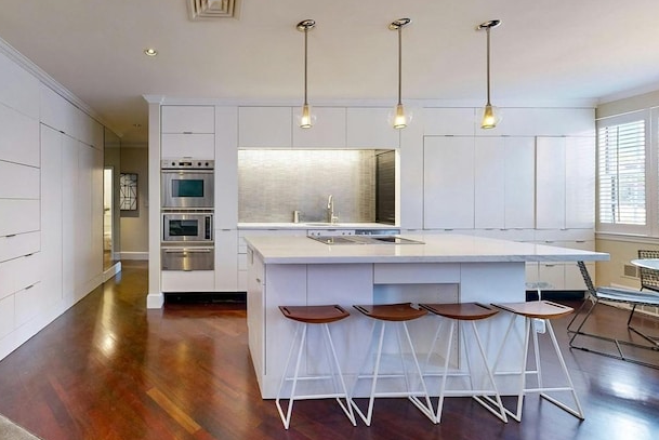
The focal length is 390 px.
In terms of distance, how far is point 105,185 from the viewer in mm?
6753

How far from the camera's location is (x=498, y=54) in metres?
3.33

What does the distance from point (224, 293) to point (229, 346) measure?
1595 millimetres

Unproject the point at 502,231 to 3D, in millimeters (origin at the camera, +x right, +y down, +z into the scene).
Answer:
(2145, 147, 4842)

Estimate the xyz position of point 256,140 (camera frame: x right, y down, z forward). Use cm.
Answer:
(-87, -96, 470)

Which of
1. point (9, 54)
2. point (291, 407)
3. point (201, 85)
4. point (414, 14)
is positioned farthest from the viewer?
point (201, 85)

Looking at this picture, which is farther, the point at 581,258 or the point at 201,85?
the point at 201,85

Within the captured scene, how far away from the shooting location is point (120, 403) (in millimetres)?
2332

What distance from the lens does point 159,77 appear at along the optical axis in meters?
3.82

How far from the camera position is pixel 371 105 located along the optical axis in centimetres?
475

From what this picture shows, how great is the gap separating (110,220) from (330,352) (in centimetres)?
571

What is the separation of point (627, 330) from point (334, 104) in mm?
3841

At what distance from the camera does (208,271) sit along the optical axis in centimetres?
471

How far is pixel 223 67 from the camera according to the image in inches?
141

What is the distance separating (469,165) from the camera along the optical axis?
483 centimetres

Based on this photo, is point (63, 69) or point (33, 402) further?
point (63, 69)

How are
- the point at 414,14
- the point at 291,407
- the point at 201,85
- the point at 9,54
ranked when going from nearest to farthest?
the point at 291,407 → the point at 414,14 → the point at 9,54 → the point at 201,85

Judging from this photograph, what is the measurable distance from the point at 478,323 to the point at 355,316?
782mm

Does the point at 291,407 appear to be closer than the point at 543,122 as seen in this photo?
Yes

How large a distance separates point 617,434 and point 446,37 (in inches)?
107

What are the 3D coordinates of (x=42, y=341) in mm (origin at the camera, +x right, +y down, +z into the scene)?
(-2484, 1050, 3425)

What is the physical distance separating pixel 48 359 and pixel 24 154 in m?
1.73

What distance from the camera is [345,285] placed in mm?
2393
